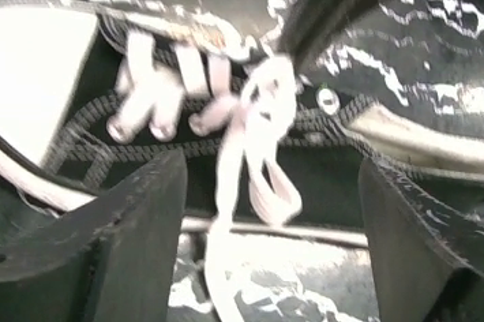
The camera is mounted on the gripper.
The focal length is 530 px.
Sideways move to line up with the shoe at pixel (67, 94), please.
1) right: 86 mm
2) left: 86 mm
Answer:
2
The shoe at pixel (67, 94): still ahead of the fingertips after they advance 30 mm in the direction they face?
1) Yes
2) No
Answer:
1
